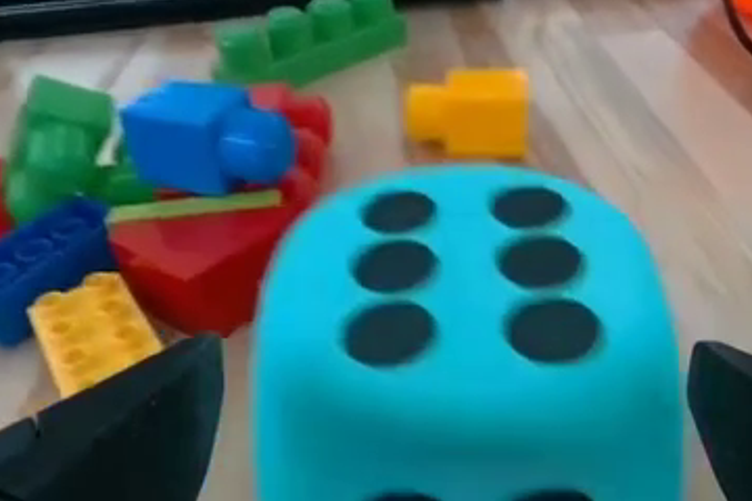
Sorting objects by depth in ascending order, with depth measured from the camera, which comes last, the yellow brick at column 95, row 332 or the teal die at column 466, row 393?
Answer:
the yellow brick
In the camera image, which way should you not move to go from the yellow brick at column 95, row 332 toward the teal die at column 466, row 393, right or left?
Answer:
left
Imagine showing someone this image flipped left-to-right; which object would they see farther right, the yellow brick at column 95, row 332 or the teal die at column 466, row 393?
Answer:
the yellow brick
